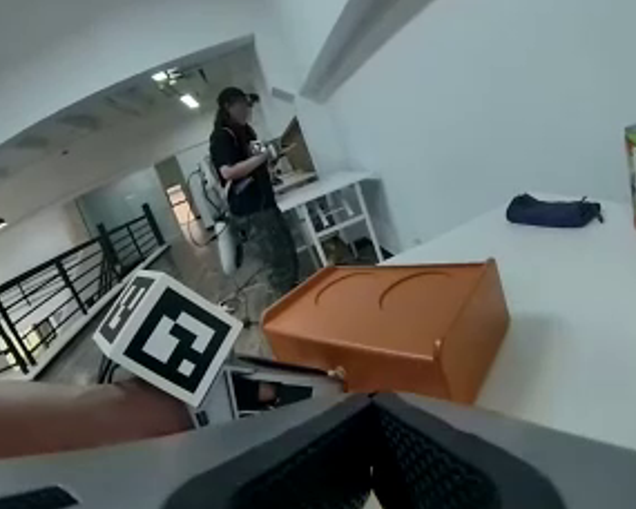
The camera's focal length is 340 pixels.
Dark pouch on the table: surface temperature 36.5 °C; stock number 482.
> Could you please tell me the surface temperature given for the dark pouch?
The surface temperature given for the dark pouch is 36.5 °C.
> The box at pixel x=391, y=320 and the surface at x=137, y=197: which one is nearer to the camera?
the box at pixel x=391, y=320
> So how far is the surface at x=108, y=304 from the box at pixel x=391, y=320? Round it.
approx. 5.3 m
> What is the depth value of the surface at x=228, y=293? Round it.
approx. 3.3 m
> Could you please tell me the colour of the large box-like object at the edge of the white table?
Orange-brown
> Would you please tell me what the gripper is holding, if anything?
The gripper doesn't appear to be holding anything.
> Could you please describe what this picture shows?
A wrist or hand-held gripper camera gives a tilted view of an indoor room with a white table, a box-like object, a cube with black-and-white markers, a railing and a person standing in the background.
